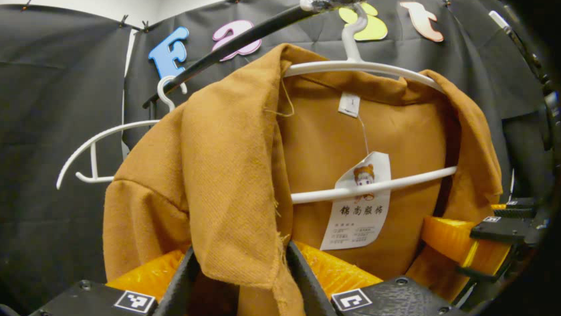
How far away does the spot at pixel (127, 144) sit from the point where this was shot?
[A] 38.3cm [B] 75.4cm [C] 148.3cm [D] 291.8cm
B
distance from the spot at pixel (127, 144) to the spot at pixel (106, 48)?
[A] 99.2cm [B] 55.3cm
B
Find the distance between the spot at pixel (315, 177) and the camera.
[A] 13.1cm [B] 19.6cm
A
